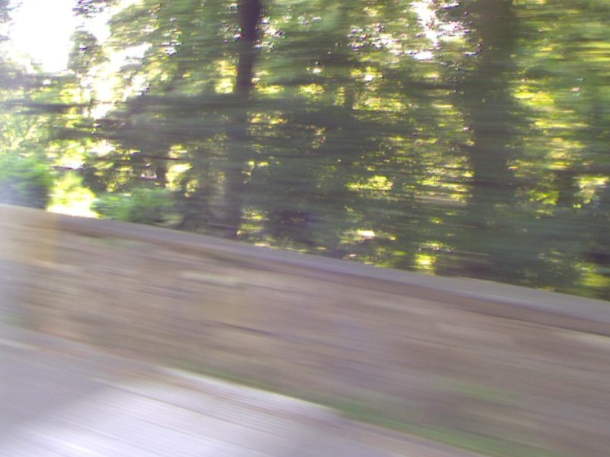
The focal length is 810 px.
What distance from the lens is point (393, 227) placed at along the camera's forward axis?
696cm

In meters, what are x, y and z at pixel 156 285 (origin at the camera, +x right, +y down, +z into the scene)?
(-0.98, 0.36, 5.25)

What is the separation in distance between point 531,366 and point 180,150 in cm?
486

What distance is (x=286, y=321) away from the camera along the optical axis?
192 inches

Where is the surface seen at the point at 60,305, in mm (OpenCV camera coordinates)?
(-1735, 529, 5571)

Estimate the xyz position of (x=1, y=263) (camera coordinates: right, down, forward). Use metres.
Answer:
(-1.04, 0.12, 2.65)

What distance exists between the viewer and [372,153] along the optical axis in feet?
26.7

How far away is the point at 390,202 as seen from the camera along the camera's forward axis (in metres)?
6.88

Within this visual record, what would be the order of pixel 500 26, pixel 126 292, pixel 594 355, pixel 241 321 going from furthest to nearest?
pixel 500 26 > pixel 126 292 > pixel 241 321 > pixel 594 355

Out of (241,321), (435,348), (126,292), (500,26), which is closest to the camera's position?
(435,348)

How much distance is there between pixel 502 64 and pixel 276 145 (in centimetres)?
244

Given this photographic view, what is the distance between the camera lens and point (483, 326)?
447 cm

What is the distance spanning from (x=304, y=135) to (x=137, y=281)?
4417mm

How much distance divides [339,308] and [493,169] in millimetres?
2859

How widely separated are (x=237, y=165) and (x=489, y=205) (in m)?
2.18

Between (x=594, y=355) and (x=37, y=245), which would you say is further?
(x=37, y=245)

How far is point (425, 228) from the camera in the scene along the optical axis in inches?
272

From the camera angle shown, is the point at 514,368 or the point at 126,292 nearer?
the point at 514,368

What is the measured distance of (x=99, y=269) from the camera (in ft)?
17.9

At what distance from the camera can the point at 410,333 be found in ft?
15.1

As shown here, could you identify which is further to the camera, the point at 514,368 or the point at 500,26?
the point at 500,26

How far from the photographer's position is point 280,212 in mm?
7050

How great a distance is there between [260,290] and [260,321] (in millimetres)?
183
